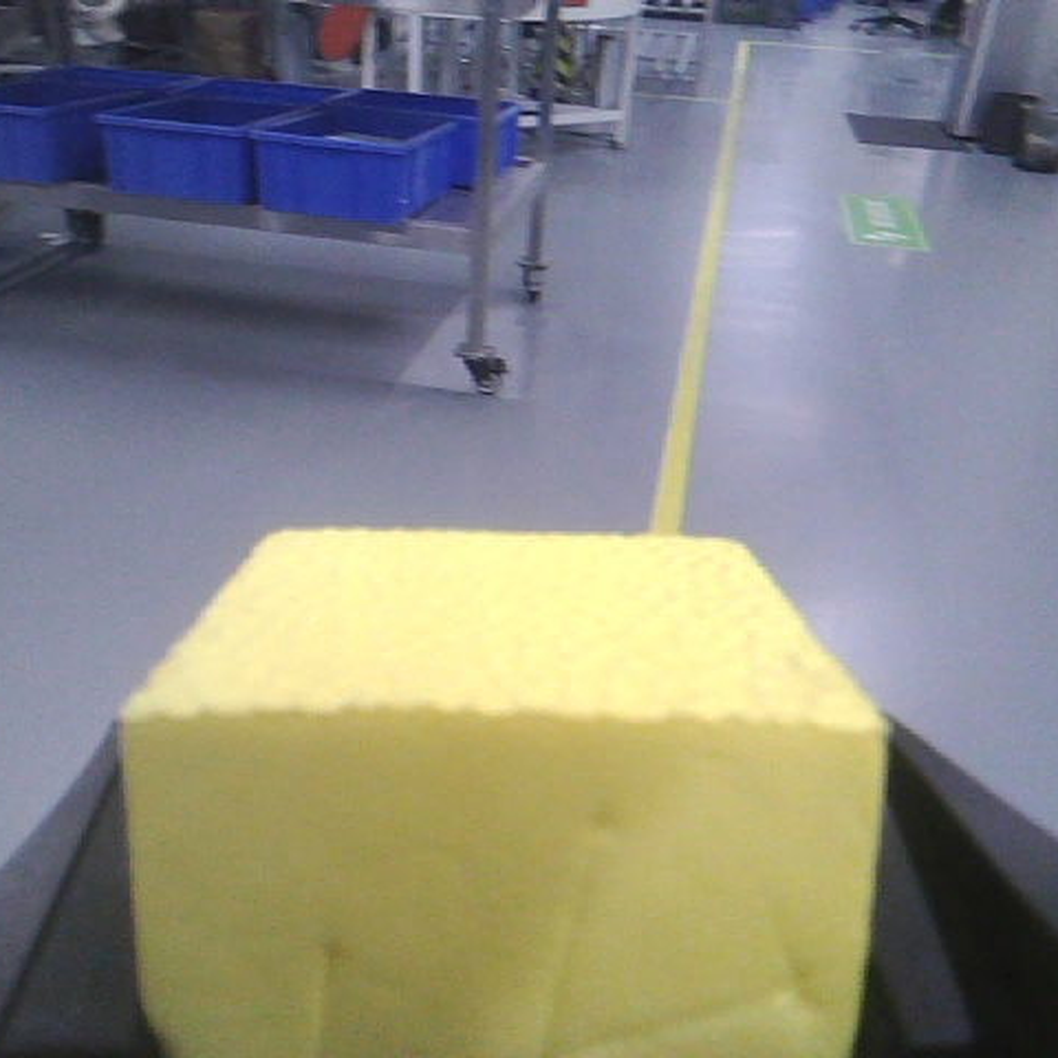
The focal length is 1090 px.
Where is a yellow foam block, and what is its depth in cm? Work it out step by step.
Location: (505, 838)
Opposite edges: (126, 793), (882, 793)
Span in the image = 882 - 126 = 756 px
Actual span ≈ 5.3 cm
Distance from the camera = focal length * actual span / span in the image = 1090 * 5.3 / 756 = 7.6 cm
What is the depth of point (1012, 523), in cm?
211.8
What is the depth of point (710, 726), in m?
0.074
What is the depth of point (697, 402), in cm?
254.0
